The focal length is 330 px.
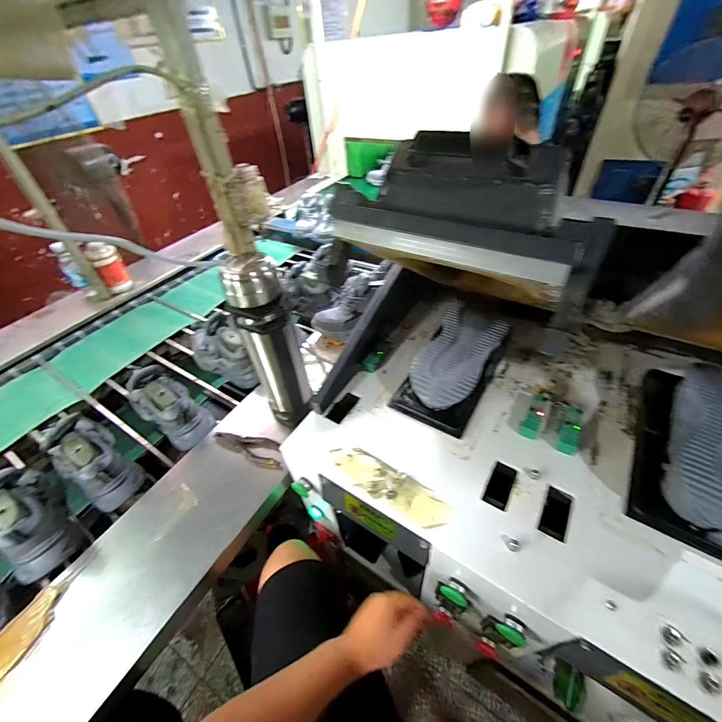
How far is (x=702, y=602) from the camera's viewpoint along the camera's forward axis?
405 millimetres

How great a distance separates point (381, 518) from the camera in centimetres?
52.9

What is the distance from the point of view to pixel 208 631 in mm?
1062

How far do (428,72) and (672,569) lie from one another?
2.166 metres

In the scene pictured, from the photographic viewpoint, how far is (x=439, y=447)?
577 millimetres

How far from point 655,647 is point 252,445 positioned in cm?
70.6

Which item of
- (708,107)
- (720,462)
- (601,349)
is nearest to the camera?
(720,462)

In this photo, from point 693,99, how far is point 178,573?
2768mm

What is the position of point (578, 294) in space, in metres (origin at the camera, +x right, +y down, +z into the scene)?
(0.223, -0.068, 0.341)

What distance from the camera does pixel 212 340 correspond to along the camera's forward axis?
36.58 inches

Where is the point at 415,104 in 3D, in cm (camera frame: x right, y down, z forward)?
(29.7, -139.4, 180.4)

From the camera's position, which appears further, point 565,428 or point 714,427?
point 565,428

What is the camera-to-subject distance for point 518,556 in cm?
44.9

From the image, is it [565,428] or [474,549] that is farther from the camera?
[565,428]

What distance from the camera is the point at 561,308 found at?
1.132 feet

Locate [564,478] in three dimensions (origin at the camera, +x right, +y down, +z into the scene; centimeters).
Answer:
(31.8, 18.3, 51.9)

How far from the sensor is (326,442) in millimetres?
595

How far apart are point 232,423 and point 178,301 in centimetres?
79.4

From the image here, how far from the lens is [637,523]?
465 mm

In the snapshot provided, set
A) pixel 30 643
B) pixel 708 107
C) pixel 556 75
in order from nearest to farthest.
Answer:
1. pixel 30 643
2. pixel 708 107
3. pixel 556 75

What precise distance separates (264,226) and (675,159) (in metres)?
2.382

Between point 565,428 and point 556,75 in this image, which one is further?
point 556,75

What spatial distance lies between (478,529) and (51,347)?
51.87 inches
